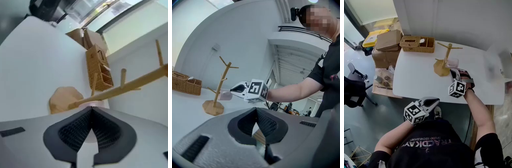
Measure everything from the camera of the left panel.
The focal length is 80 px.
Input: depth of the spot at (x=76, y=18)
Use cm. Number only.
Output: 219.5
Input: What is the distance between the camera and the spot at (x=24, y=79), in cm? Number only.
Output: 21.6
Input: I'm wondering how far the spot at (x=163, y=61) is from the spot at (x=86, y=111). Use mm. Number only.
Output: 643
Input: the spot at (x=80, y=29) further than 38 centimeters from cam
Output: yes
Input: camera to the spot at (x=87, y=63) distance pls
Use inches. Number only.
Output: 19.3
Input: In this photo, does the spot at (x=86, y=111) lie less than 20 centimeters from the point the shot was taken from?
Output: yes
